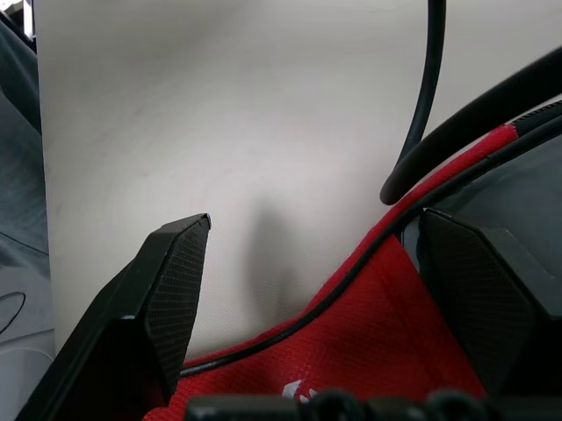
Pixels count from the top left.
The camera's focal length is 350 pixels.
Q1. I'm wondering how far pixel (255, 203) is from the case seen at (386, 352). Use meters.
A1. 0.071

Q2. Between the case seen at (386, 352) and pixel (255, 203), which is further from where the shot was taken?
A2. pixel (255, 203)

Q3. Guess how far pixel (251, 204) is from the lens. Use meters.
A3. 0.137

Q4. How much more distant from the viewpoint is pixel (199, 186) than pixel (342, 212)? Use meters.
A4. 0.022

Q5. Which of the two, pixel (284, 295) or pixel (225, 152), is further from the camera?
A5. pixel (225, 152)

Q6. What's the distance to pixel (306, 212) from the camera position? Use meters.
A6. 0.129

